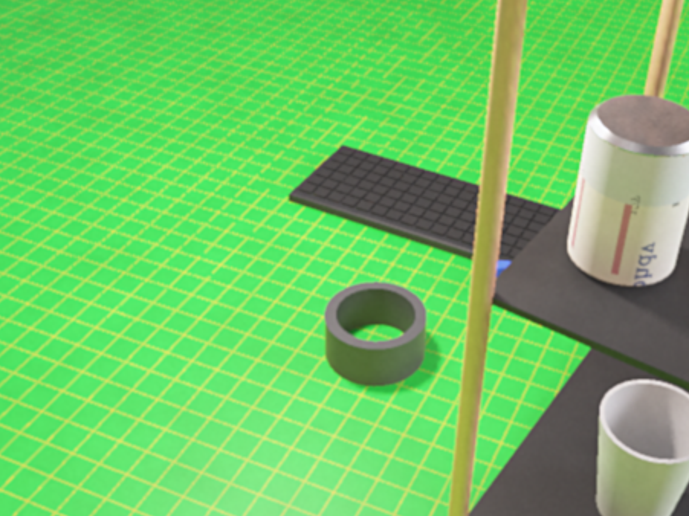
> Is it the case that point (671, 316) lies farther from the camera than the cup near (651, 432)? Write 1 for yes and 0 for no.
0
> Please report the distance between the lens and the keyboard near (414, 203). Use inches.
44.8 inches
> State how much farther from the camera point (362, 208) is than point (329, 417). Use inches.
9.1 inches
> I need the actual distance from the keyboard near (414, 203) to point (362, 208), not the on-screen one. Use inches.
2.5 inches
> Estimate how far from the lens point (394, 222) is. Use inches.
43.7 inches
> Between point (425, 151) and point (462, 249), which is further from where the shot was taken?
point (425, 151)
> dist the cup near (651, 432) to point (462, 249) in inches?
13.5 inches
